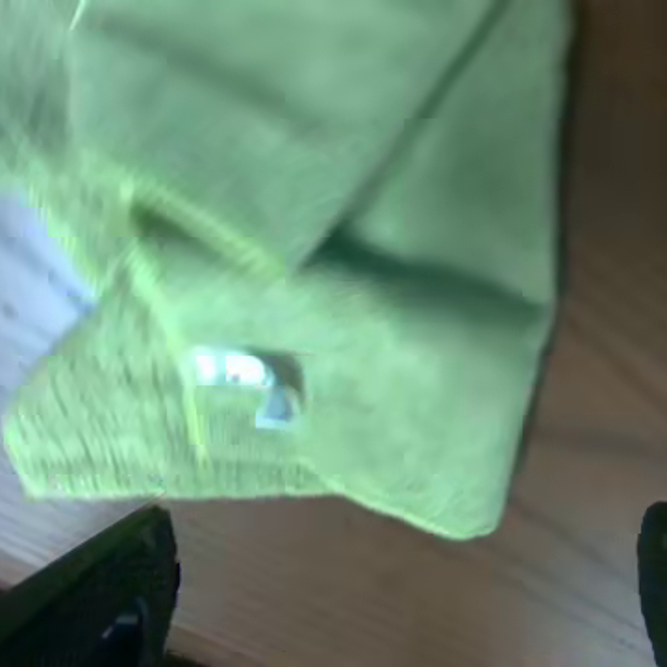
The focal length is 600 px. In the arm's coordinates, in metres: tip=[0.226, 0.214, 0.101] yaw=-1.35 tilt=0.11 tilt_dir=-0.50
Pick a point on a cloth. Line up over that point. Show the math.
Cloth: at (278, 156)
Going straight down, the gripper lands at: (376, 320)
Offset right in the image ≈ -0.029 m
Offset up in the image ≈ 0.053 m
Image right, in the arm's axes = (cos(yaw), sin(yaw)) = (cos(-1.35), sin(-1.35)) = (0.219, -0.976)
Image up, in the arm's axes = (-sin(yaw), cos(yaw)) = (0.976, 0.219)
Move = offset right · image right + offset up · image up = -0.029 · (0.219, -0.976) + 0.053 · (0.976, 0.219) = (0.045, 0.040) m
Goal = tip + move = (0.226, 0.214) + (0.045, 0.040) = (0.271, 0.254) m
Length of the move = √(0.045² + 0.040²) = 0.060 m
Already lined up (within 0.02 m)? 0.060 ≥ 0.02, so no
